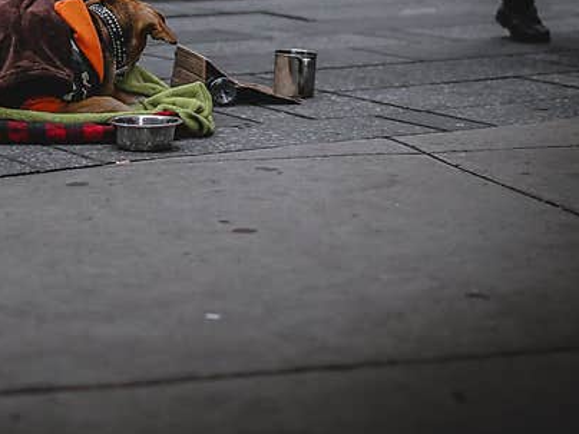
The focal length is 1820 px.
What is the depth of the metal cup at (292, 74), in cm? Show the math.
Endpoints: (294, 48), (294, 100)
Actual size ~ 17.0 cm
Size in the image = 100 - 48 = 52 px
Distance = focal length * actual size / size in the image = 1820 * 17.0 / 52 = 595.0 cm
